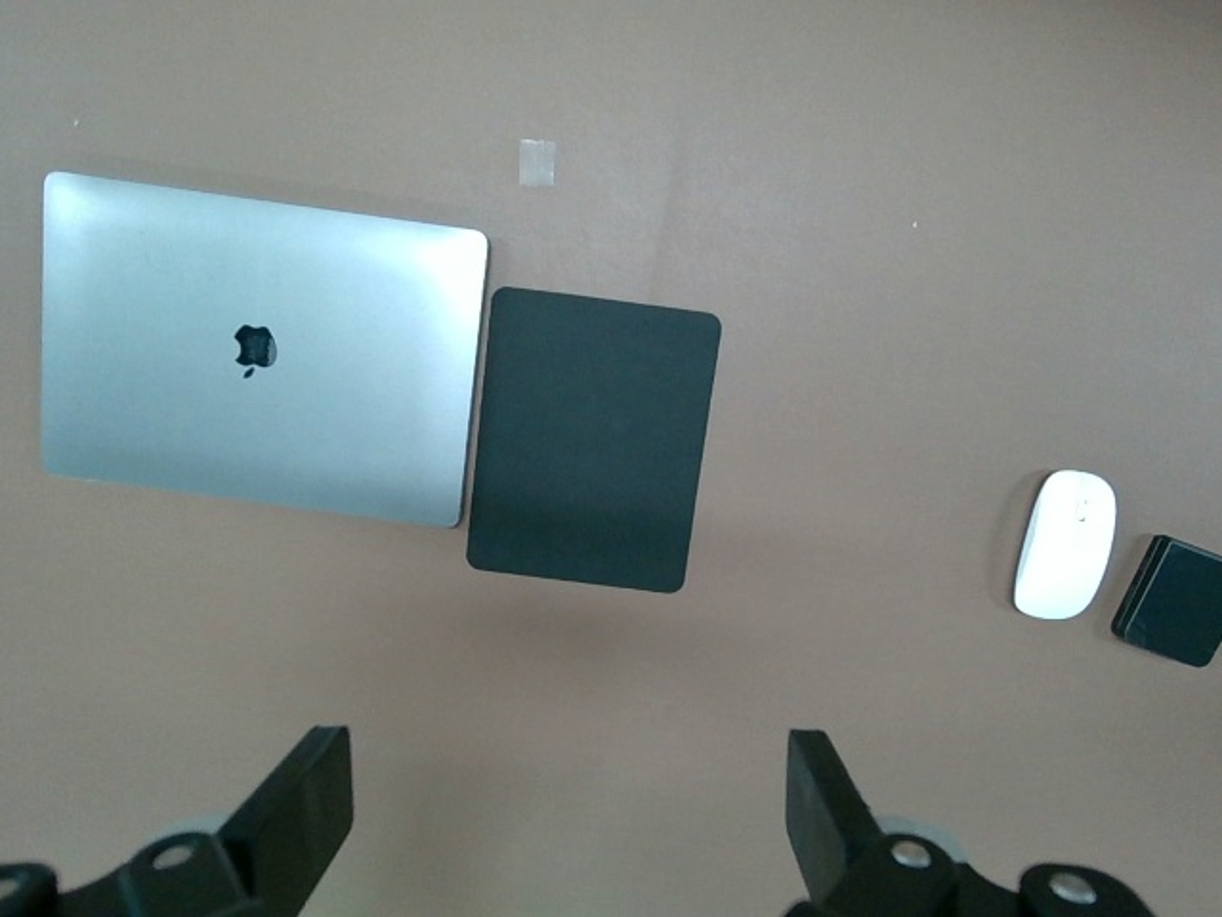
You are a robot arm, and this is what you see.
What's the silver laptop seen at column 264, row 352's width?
209 mm
